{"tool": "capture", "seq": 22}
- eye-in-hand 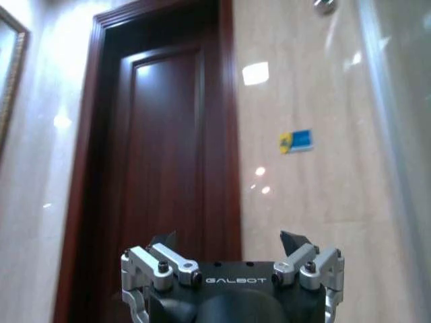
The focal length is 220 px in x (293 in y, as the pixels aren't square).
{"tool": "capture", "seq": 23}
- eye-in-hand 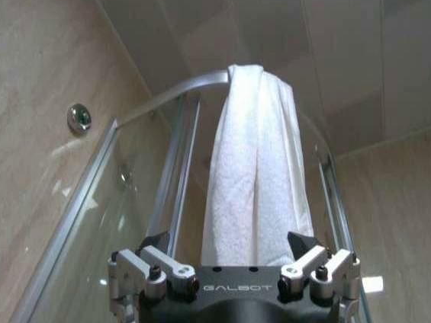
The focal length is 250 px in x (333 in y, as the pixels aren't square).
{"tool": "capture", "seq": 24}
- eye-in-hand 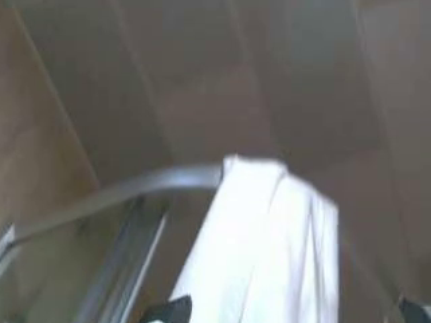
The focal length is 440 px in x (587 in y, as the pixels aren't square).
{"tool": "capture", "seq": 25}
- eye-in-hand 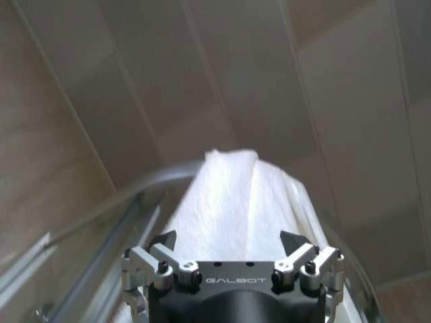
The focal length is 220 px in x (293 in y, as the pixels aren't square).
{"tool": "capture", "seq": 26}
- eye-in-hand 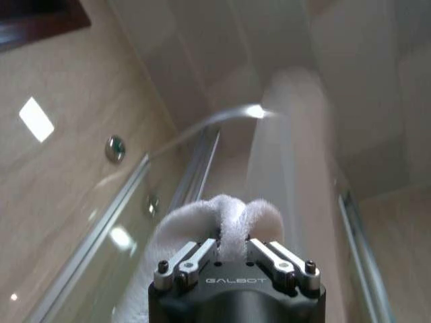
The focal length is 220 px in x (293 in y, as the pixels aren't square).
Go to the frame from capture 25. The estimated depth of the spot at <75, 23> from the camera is 82.1cm.
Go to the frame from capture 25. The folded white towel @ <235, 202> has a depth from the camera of 30.1cm.
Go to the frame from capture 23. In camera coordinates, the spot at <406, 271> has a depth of 105.4cm.
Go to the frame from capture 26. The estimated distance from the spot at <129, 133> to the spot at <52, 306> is 63.7cm.
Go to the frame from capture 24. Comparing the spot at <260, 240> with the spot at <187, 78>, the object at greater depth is the spot at <187, 78>.
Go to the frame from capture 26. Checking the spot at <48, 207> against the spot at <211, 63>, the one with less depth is the spot at <48, 207>.
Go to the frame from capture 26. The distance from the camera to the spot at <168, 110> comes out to 138.0cm.
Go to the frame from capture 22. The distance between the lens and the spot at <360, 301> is 64.2cm.
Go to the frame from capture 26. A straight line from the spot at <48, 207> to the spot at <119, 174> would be 30.7cm long.
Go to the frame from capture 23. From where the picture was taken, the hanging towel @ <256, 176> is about 57.7cm away.
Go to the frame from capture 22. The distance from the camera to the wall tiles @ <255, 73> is 90.5cm.
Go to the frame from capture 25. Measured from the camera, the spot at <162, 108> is 87.0cm away.
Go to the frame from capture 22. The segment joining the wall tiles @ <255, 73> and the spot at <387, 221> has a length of 60.0cm.
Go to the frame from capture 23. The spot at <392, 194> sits 125.5cm from the camera.
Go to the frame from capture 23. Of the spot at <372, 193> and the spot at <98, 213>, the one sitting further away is the spot at <372, 193>.
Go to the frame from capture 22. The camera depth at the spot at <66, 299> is 83.8cm.
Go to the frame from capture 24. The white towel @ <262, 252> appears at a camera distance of 65.8cm.
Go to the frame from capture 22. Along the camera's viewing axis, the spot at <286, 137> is 81.2cm out.
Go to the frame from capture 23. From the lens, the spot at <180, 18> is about 118.2cm away.
